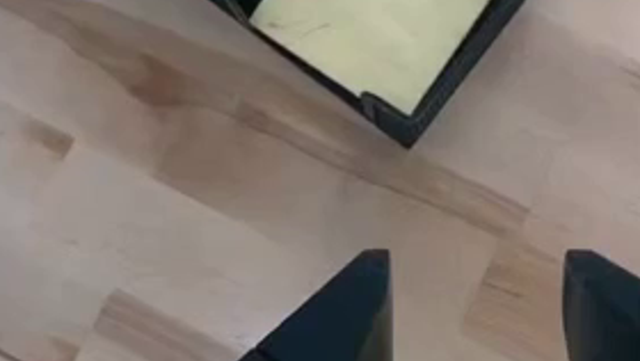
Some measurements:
Operator: Need depth of point x=147, y=101 from the camera.
Robot: 31.8 centimetres.
Operator: How far away does point x=177, y=353 sit from the point where this was shot?
Robot: 30.3 centimetres.
Operator: Is point x=117, y=55 less than 10 centimetres from the camera? Answer yes or no.
Robot: No.
Operator: how much further back is point x=74, y=346 compared to point x=586, y=346
Robot: 21.8 centimetres.
Operator: Find the real distance, not the image one, between point x=145, y=254 and point x=442, y=124.
Robot: 13.0 centimetres.
Operator: So how far away from us is point x=442, y=124 in this picture?
Robot: 30.0 centimetres.
